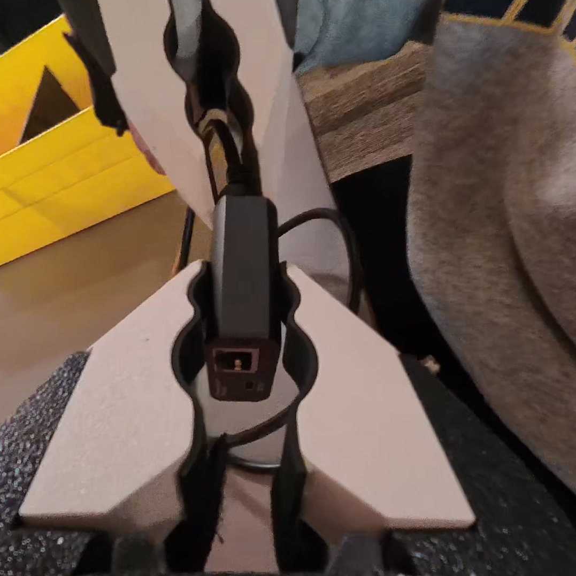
The point at 436,2: how much farther than the point at 522,239?
Options: 6.8 cm | 13.9 cm
6.8 cm
If I drew a straight line from the point at 522,239 to the point at 417,97, how long would it be?
Options: 122.0 cm | 204.8 cm
122.0 cm
How far from the camera would you say the point at 335,469 is?
Options: 3.4 cm | 6.9 cm
6.9 cm
The point at 61,305 closer than the point at 417,97?
Options: Yes | No
Yes
What's the camera's distance to the point at 494,539?
Options: 6.2 cm | 2.7 cm | 9.4 cm | 4.1 cm
6.2 cm
